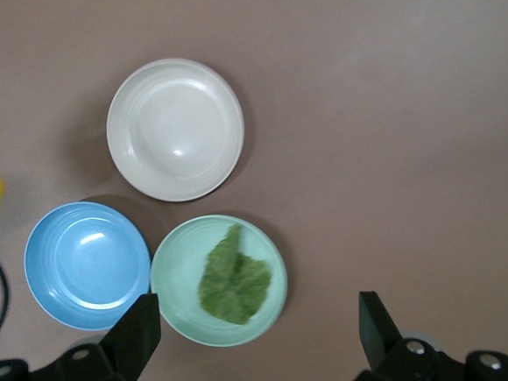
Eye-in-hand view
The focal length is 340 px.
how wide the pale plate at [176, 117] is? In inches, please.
7.6 inches

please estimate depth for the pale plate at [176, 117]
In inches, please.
18.9 inches

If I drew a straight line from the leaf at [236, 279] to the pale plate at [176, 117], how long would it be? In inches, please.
9.7 inches

